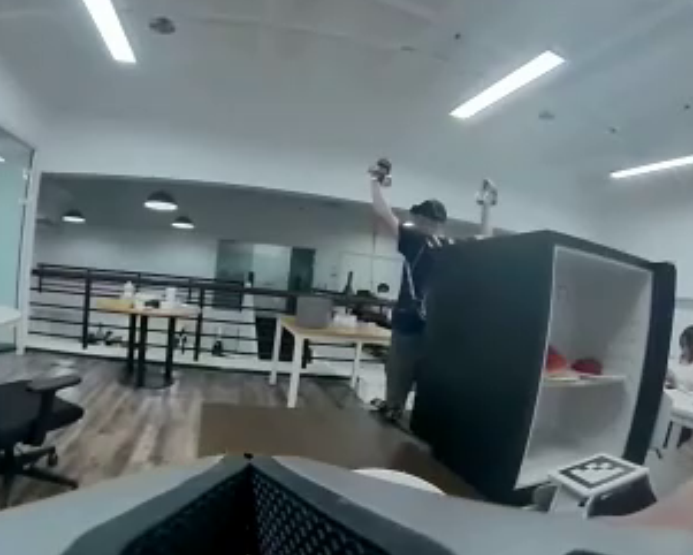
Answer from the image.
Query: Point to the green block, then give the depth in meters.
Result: can't see any green block
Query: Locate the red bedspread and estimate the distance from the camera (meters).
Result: not found
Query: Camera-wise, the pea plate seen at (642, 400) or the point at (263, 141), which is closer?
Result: no pea plate in view
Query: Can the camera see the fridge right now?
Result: yes
